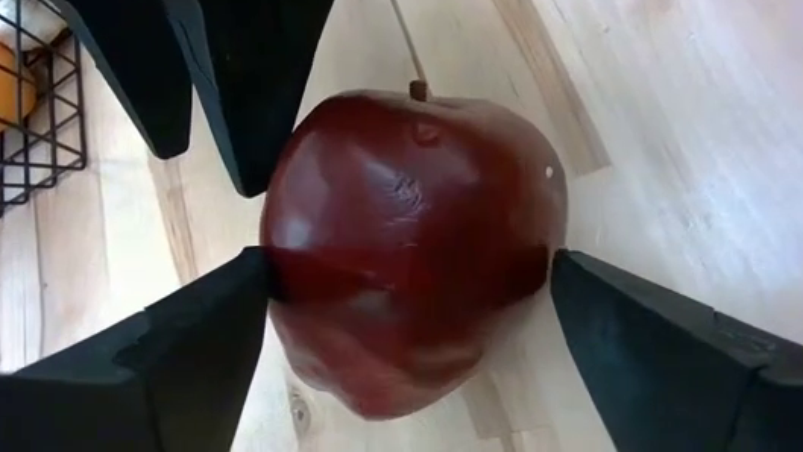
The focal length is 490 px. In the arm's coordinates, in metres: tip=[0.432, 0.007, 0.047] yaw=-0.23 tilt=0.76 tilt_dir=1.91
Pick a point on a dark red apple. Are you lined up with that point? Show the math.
Dark red apple: at (406, 247)
Spot straight below the gripper: (414, 269)
Error right in the picture ~ 0.006 m
Error up in the picture ~ 0.001 m
Picture right, in the arm's axes = (cos(yaw), sin(yaw)) = (cos(-0.23), sin(-0.23)) = (0.974, -0.228)
Picture up, in the arm's axes = (-sin(yaw), cos(yaw)) = (0.228, 0.974)
Move = error right * picture right + error up * picture up = 0.006 * (0.974, -0.228) + 0.001 * (0.228, 0.974) = (0.006, 0.000) m
New position = tip + move = (0.432, 0.007) + (0.006, 0.000) = (0.438, 0.007) m
Length of the move = sqrt(0.006**2 + 0.000**2) = 0.006 m
Lined up (within 0.02 m)? 0.006 < 0.02, so yes
